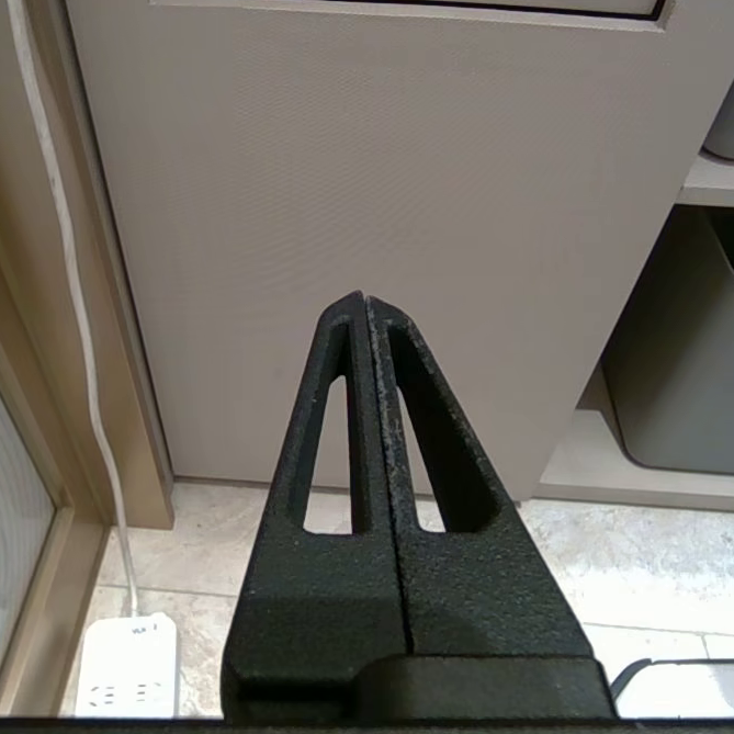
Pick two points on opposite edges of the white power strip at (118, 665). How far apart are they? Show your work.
Real span: about 9.6 cm
Edges: (80, 665), (177, 665)
Span in the image = 177 - 80 = 97 px
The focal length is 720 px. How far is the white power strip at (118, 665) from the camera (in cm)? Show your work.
Depth = focal length * real span / span in the image = 720 * 9.6 / 97 = 71.3 cm
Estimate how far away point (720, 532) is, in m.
0.82
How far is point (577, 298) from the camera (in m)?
0.58
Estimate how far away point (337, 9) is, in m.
0.43
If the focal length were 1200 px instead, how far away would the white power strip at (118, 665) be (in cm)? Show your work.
Depth = focal length * real span / span in the image = 1200 * 9.6 / 97 = 118.8 cm
